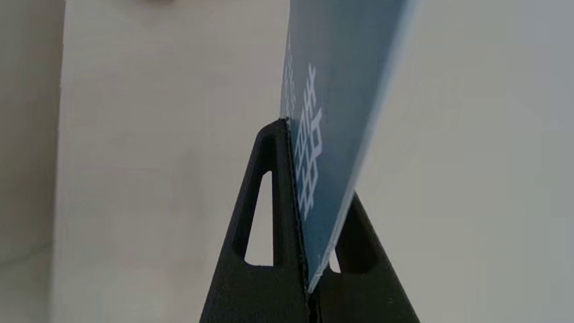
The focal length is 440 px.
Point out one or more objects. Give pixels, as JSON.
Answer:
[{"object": "sign", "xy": [349, 36]}]

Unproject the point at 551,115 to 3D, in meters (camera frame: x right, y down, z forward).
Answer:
(0.113, -0.020, 0.196)

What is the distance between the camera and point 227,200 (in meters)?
0.327

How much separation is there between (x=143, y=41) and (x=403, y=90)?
18.6cm

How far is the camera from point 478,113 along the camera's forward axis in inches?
8.36

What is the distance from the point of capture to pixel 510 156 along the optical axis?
0.213 m

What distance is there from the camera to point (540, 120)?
7.86 inches

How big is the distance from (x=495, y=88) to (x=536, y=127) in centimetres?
2.5

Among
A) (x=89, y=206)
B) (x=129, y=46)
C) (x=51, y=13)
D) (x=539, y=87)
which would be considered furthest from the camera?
(x=51, y=13)

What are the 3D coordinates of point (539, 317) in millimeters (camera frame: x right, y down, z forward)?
(133, 83, 241)

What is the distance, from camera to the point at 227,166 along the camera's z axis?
0.312 m

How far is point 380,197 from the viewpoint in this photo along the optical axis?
26.0cm

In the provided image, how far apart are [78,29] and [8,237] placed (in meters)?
0.805

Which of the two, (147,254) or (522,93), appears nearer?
(522,93)

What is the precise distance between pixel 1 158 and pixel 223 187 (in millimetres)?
669

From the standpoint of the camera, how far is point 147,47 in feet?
0.993

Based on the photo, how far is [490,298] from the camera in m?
0.251

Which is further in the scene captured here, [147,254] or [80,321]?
[80,321]
